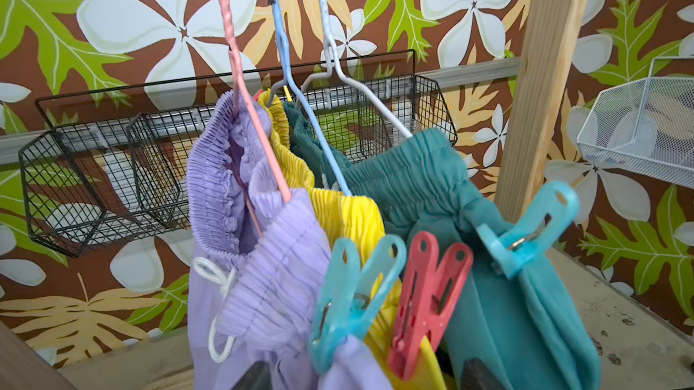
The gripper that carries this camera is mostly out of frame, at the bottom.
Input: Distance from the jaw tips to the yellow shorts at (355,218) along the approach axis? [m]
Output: 0.064 metres
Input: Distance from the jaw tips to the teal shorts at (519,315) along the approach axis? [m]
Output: 0.029 metres
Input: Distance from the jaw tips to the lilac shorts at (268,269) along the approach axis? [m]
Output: 0.032 metres
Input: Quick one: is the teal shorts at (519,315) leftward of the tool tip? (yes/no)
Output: no
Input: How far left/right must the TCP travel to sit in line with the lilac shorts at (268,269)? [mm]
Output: left: 40 millimetres
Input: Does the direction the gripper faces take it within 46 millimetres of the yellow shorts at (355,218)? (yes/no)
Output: yes
